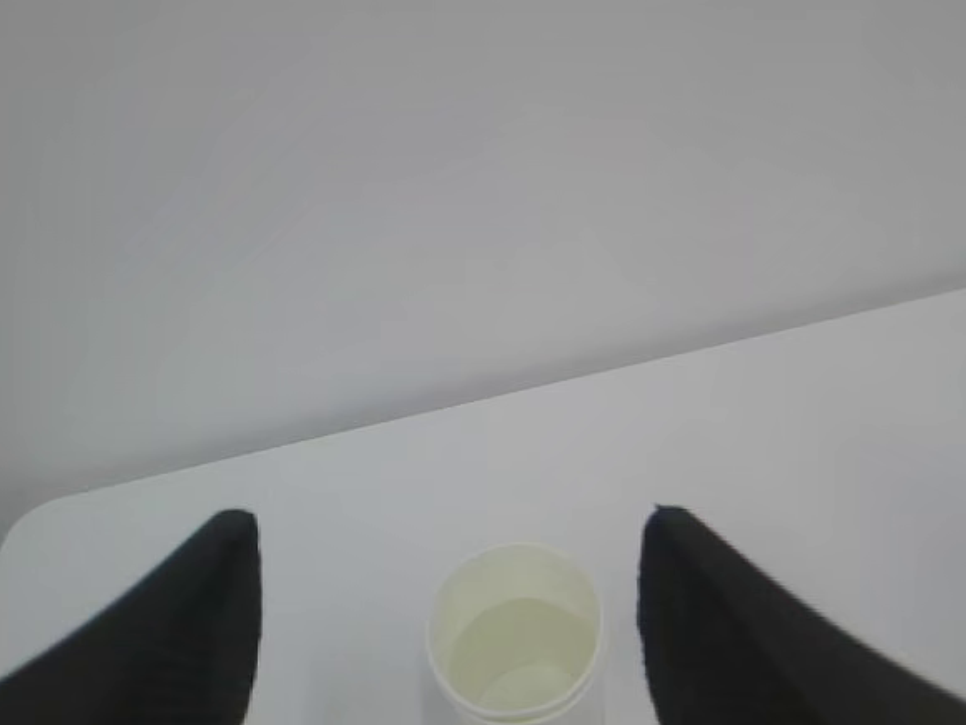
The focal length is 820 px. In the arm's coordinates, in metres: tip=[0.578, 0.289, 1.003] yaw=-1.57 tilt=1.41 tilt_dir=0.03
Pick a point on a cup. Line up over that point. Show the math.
Cup: at (516, 655)
Where the gripper would land: below the image
Offset right in the image ~ 0.000 m
Offset up in the image ~ 0.151 m
Image right, in the arm's axes = (cos(yaw), sin(yaw)) = (cos(-1.57), sin(-1.57)) = (0.001, -1.000)
Image up, in the arm's axes = (-sin(yaw), cos(yaw)) = (1.000, 0.001)
Move = offset right * image right + offset up * image up = 0.000 * (0.001, -1.000) + 0.151 * (1.000, 0.001) = (0.151, 0.000) m
New position = tip + move = (0.578, 0.289) + (0.151, 0.000) = (0.729, 0.289) m
Distance to move = sqrt(0.151**2 + 0.000**2) = 0.151 m
Lined up already (within 0.02 m)? 0.151 >= 0.02, so no
